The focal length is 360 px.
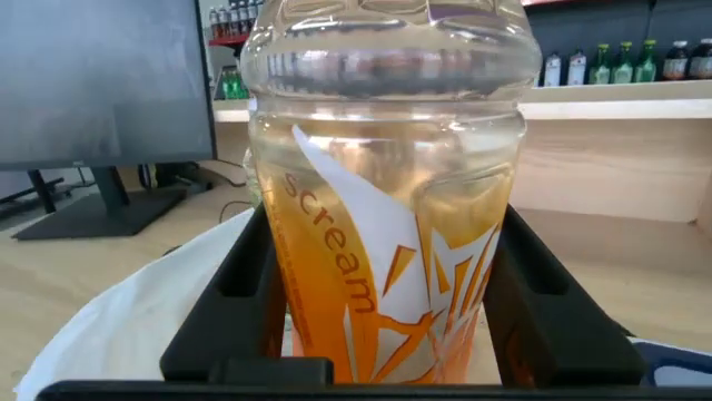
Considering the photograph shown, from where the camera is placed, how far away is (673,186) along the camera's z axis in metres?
0.461

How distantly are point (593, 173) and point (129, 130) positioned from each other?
71.4cm

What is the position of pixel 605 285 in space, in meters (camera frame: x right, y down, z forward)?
(0.258, 0.089, 0.377)

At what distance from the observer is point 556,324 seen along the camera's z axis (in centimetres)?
7.2

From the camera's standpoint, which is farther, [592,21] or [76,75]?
[592,21]

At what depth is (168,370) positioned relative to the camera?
6.4 centimetres

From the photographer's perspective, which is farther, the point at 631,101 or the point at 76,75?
the point at 76,75

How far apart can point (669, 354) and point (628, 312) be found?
0.148 metres

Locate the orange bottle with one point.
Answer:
(384, 224)

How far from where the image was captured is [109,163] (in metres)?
0.620

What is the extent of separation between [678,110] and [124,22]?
29.36 inches

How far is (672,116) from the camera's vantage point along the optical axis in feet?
1.182

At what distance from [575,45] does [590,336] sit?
2.077 m

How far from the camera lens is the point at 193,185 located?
75.9cm

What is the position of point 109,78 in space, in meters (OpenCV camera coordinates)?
(-0.408, -0.199, 0.594)

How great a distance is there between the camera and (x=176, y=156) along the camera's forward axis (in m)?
0.601

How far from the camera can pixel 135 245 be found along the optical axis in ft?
1.914

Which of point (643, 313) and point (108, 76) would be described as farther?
point (108, 76)
